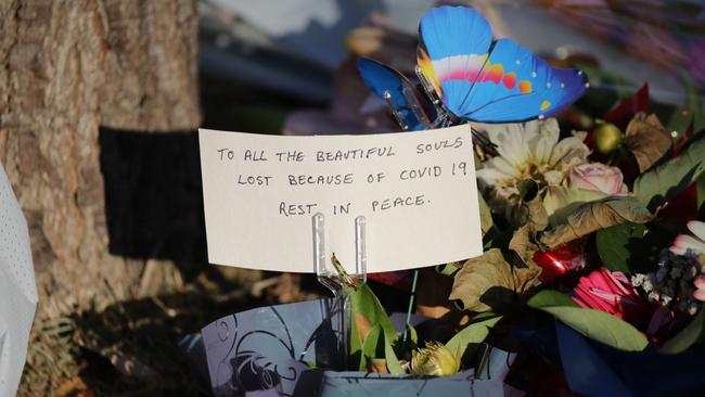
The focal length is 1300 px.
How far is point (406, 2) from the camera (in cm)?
100.9
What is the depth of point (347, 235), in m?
0.620
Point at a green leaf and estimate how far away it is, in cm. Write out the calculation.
Location: (600, 327)
Edge pixels: (540, 307), (648, 344)
Size in pixels = sqrt((648 - 540)^2 + (344 - 307)^2) = 114 px
Real size ≈ 5.1 cm
Depth = focal length * real size / size in pixels = 1300 * 5.1 / 114 = 58.2 cm
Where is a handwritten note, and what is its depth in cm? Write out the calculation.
Location: (340, 190)
Edge pixels: (205, 196), (476, 199)
Size in pixels = sqrt((476 - 205)^2 + (199 - 196)^2) = 271 px
Real size ≈ 12.9 cm
Depth = focal length * real size / size in pixels = 1300 * 12.9 / 271 = 61.9 cm
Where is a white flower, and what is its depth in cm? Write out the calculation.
Location: (528, 158)
Edge pixels: (479, 179), (580, 137)
Size in pixels = sqrt((580 - 479)^2 + (179 - 137)^2) = 109 px
Real size ≈ 5.7 cm
Depth = focal length * real size / size in pixels = 1300 * 5.7 / 109 = 68.0 cm
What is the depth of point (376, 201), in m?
0.618
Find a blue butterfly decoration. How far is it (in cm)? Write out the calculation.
Location: (474, 76)
Edge pixels: (359, 65), (585, 87)
Size in pixels = sqrt((585 - 359)^2 + (87 - 65)^2) = 227 px
Real size ≈ 11.4 cm
Depth = focal length * real size / size in pixels = 1300 * 11.4 / 227 = 65.3 cm
